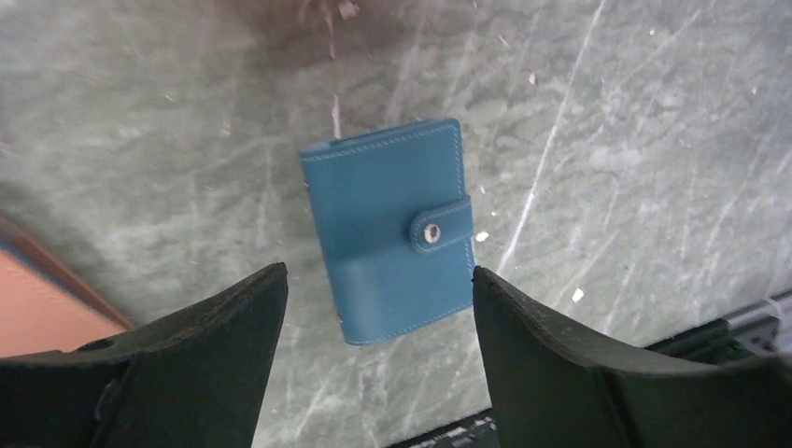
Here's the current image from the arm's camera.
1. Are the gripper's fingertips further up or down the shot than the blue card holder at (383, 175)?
Down.
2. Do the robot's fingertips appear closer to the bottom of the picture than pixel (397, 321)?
No.
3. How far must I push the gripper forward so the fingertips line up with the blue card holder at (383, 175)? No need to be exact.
~5 cm.
